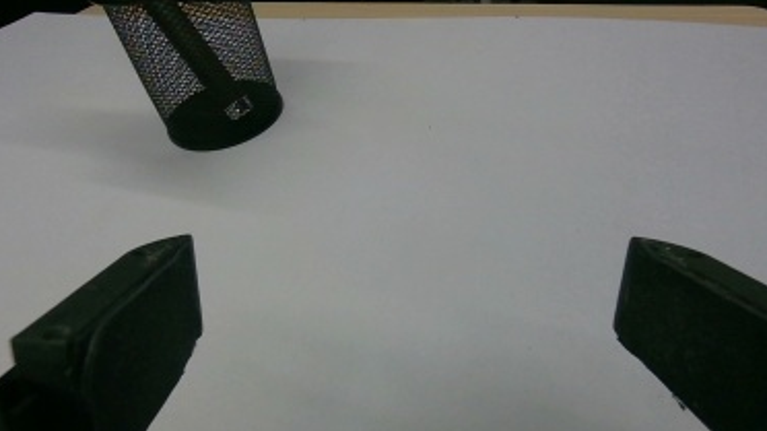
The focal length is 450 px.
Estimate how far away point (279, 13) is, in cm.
50.7
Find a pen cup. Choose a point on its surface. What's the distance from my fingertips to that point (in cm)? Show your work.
Where the fingertips would meet: at (401, 250), depth ≈ 11.2 cm
Pen cup: at (182, 21), depth ≈ 23.8 cm
Ahead = object depth − fingertip depth = 23.8 − 11.2 = 12.6 cm
Right of the fingertips ≈ -10.7 cm
Down from the fingertips ≈ -11.5 cm
Straight-line distance = √(ahead² + right² + down²) = √(12.6² + (-10.7)² + (-11.5)²) = 20.1 cm
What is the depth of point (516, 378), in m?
0.160
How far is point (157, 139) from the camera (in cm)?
31.3
